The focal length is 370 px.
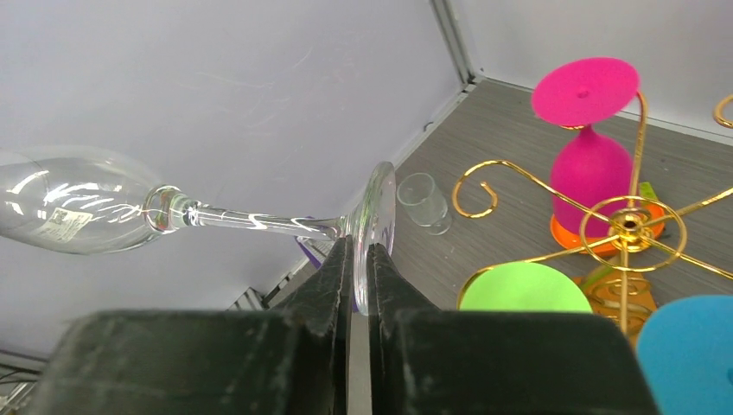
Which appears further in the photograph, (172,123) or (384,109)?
(384,109)

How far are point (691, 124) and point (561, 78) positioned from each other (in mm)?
441

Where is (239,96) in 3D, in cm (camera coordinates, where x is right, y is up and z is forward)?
(-22.7, 19.8, 65.6)

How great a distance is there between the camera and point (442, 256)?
0.668 m

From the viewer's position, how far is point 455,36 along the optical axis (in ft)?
2.750

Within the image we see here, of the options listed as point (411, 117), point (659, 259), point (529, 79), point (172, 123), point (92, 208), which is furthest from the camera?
point (411, 117)

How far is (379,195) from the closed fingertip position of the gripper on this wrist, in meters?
0.025

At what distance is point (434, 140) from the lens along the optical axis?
83.8 centimetres

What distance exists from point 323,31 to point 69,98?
16.31 inches

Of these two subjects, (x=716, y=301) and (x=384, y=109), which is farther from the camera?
(x=384, y=109)

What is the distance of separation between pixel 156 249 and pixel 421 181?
507 mm

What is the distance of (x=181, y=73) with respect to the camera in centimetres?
59.0

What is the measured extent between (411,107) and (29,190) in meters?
0.791

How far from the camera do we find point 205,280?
0.785m

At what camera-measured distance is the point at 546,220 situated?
24.03 inches

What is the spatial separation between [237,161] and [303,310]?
26.69 inches

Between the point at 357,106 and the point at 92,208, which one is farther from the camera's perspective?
the point at 357,106

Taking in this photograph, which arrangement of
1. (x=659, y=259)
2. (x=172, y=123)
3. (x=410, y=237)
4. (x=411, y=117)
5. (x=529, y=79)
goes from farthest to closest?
(x=411, y=117), (x=529, y=79), (x=410, y=237), (x=172, y=123), (x=659, y=259)

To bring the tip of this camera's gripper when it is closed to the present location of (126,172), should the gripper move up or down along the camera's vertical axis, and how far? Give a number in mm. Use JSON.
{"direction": "up", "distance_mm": 35}

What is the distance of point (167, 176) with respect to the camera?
2.127 ft

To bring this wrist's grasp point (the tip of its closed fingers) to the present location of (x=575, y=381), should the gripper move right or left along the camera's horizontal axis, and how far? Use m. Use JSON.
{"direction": "right", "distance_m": 0.020}

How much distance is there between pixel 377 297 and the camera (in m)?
0.089

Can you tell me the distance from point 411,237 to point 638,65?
18.22 inches

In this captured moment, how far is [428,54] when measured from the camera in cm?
84.0

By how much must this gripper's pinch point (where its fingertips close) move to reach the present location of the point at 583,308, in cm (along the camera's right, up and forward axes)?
(12.4, -3.9, 6.0)

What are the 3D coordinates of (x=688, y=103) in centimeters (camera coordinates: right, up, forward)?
(49.2, 16.2, 56.8)

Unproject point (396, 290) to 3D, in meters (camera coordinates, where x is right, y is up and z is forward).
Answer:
(0.007, -0.020, 0.094)
